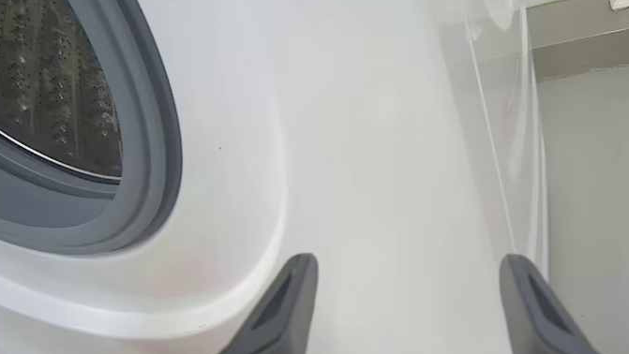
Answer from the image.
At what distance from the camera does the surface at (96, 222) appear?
0.304 m
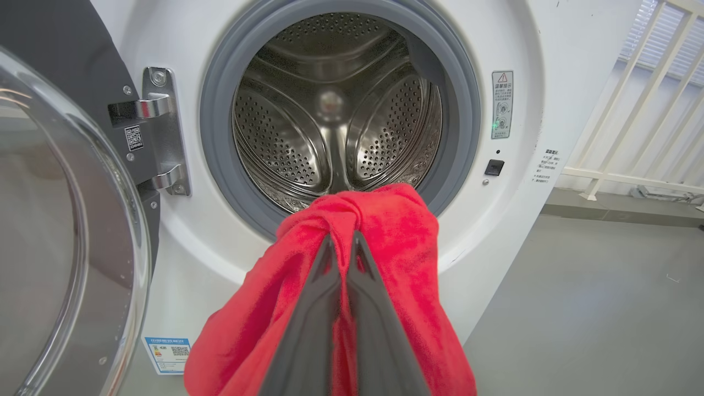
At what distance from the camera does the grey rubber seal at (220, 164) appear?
0.280 m
